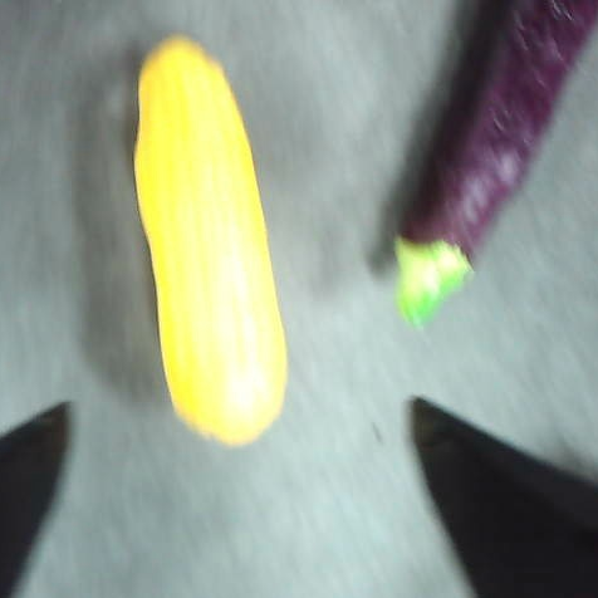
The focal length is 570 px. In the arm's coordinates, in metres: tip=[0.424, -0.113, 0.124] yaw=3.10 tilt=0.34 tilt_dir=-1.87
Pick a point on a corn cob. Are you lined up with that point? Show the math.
Corn cob: pixel (209, 320)
Going straight down, the gripper lands at: (227, 380)
Error right in the image ≈ -0.006 m
Error up in the image ≈ 0.020 m
Image right, in the arm's axes = (cos(yaw), sin(yaw)) = (cos(3.10), sin(3.10)) = (-0.999, 0.042)
Image up, in the arm's axes = (-sin(yaw), cos(yaw)) = (-0.042, -0.999)
Move = error right × image right + error up × image up = -0.006 × (-0.999, 0.042) + 0.020 × (-0.042, -0.999) = (0.005, -0.020) m
New position = tip + move = (0.424, -0.113) + (0.005, -0.020) = (0.429, -0.133) m
Length of the move = √(0.005² + (-0.020)²) = 0.021 m
Lined up (within 0.02 m)? 0.021 ≥ 0.02, so no
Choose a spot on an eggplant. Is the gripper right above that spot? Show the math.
Eggplant: pixel (503, 132)
Going straight down, the gripper lands at: (227, 380)
Error right in the image ≈ 0.103 m
Error up in the image ≈ 0.086 m
Image right, in the arm's axes = (cos(yaw), sin(yaw)) = (cos(3.10), sin(3.10)) = (-0.999, 0.042)
Image up, in the arm's axes = (-sin(yaw), cos(yaw)) = (-0.042, -0.999)
Move = error right × image right + error up × image up = 0.103 × (-0.999, 0.042) + 0.086 × (-0.042, -0.999) = (-0.107, -0.082) m
New position = tip + move = (0.424, -0.113) + (-0.107, -0.082) = (0.317, -0.195) m
Length of the move = √((-0.107)² + (-0.082)²) = 0.135 m
Lined up (within 0.02 m)? 0.135 ≥ 0.02, so no
